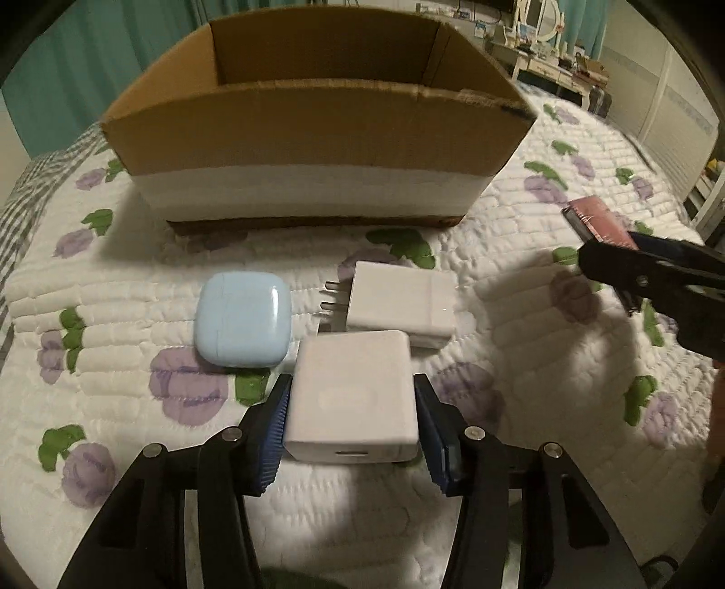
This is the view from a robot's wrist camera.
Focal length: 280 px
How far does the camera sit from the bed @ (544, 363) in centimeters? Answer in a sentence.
The scene depth at the bed @ (544, 363) is 13.0cm.
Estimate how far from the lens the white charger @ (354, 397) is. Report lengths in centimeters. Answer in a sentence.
Measured from the camera, the white charger @ (354, 397) is 9.8cm away.
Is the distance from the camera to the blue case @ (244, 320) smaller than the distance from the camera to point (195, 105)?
no
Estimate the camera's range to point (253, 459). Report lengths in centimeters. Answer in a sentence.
Point (253, 459) lies at roughly 6.8cm from the camera.
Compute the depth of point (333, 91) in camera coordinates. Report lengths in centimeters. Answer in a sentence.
Point (333, 91) appears at a camera distance of 8.1cm.
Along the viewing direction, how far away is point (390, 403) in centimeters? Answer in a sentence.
The distance from the camera to point (390, 403) is 9.5cm.
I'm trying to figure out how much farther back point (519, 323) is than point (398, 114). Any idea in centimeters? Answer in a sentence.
In this image, point (519, 323) is behind point (398, 114) by roughly 4.9cm.
